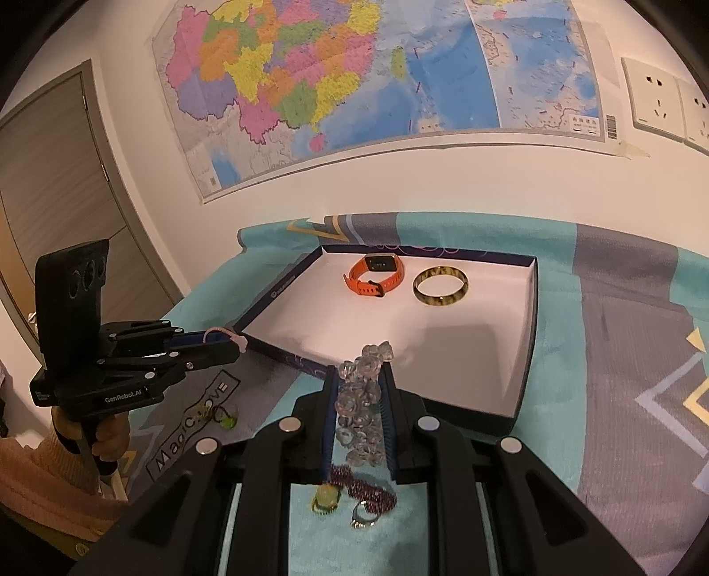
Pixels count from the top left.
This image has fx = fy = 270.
To bring the box at (464, 355) over to the orange watch, does the robot need to move it down or up in the image?
up

Toward the box at (464, 355): does the orange watch go closer to the camera or farther from the camera?
closer

With the gripper camera view in mind, would the orange watch be narrower than 4 centimeters?
no

camera fixed. does the box at (464, 355) move left or right to get centred horizontally?
left

